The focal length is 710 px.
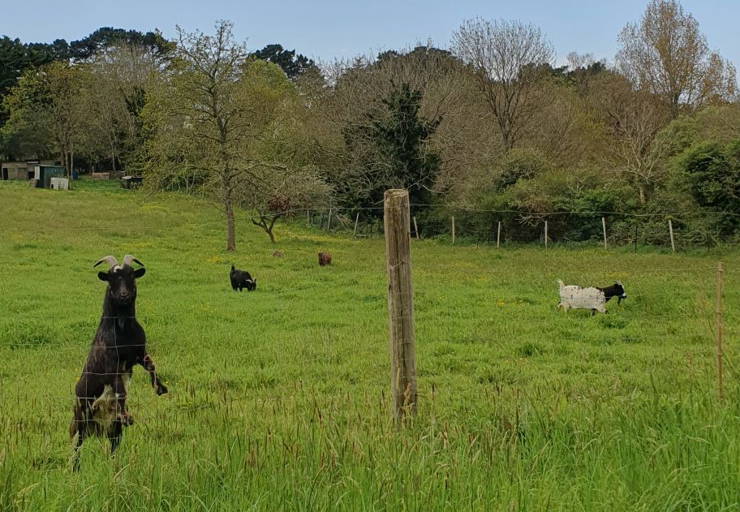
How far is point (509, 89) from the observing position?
49.8 m

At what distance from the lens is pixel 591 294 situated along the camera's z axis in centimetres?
1536

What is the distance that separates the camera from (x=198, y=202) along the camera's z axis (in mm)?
49689

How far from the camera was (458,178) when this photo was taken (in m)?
42.2

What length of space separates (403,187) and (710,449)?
40.0 metres

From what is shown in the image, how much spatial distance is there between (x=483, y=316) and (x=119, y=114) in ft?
194

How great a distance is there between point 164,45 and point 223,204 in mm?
9038

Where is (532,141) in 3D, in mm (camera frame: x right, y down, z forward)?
(11163, -7898, 49195)

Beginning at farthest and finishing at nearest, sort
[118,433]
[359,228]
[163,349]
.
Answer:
[359,228] → [163,349] → [118,433]

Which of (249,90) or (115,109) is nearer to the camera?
(249,90)

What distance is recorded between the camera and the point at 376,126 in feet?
140

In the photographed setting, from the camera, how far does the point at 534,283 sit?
66.3 ft

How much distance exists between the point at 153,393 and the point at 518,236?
2931cm

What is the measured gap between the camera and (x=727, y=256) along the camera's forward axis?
27895 mm

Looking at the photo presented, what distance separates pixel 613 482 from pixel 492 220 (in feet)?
109

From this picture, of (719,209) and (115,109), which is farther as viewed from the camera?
(115,109)

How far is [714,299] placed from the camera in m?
15.9

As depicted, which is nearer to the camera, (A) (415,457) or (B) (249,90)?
(A) (415,457)

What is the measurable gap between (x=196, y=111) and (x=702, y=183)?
76.1 feet

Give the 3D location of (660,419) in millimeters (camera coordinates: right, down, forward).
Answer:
(1943, 1092, 4926)

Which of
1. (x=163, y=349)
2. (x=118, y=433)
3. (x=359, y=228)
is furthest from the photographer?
(x=359, y=228)

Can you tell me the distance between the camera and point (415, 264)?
27092 millimetres

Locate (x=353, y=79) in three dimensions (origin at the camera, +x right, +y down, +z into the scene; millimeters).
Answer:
(-1213, -12897, 51229)
